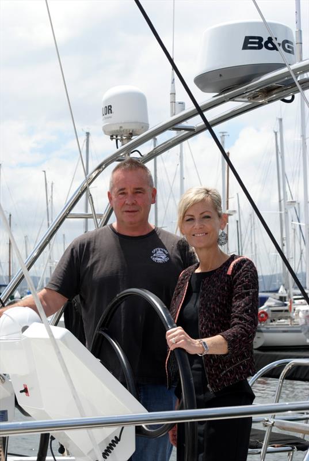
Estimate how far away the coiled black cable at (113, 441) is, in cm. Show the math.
Edges: (124, 427), (102, 456)
Physical size ≈ 11.9 cm
Size in the image = √((124 - 102)² + (456 - 427)²) = 36 px
Focal length ≈ 670 px
Distance from the camera = focal length · physical size / size in the image = 670 · 11.9 / 36 = 221.5 cm
